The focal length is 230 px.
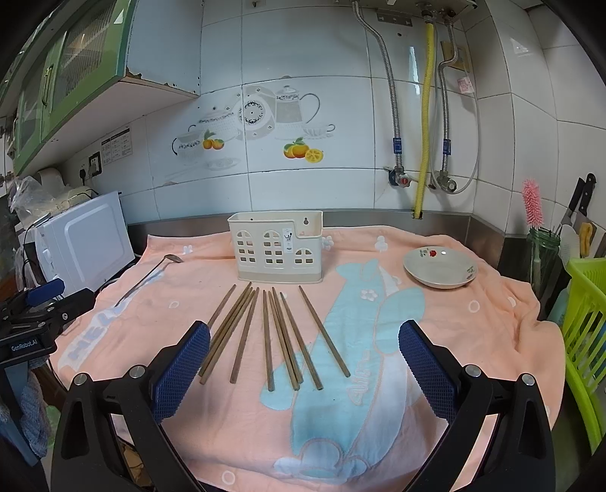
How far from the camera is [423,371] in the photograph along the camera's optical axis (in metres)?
0.08

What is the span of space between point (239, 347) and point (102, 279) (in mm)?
523

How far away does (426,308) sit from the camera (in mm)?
391

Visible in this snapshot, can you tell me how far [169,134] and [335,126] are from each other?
474 millimetres

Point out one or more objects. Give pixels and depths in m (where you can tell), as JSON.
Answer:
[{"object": "worktop", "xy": [436, 341]}, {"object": "dish", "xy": [439, 267], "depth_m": 0.499}, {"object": "holder", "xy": [277, 248], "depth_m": 0.472}]

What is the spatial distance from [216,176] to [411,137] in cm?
53.7

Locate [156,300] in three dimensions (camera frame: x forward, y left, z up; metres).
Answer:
(0.450, 0.333, -0.098)

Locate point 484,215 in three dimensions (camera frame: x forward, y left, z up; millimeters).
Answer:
(503, -514, 118)

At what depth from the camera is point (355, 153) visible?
21.19 inches

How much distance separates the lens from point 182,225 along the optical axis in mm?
638

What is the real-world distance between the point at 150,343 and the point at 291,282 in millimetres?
319

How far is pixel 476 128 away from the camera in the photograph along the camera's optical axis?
1.464ft

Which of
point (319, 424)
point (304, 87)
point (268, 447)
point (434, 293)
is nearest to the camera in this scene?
point (268, 447)

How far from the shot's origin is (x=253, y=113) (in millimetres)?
508

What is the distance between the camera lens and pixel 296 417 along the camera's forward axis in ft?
0.76

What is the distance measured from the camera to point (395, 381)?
26.3cm

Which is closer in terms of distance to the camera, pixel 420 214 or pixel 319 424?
pixel 319 424

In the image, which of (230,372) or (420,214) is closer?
(230,372)
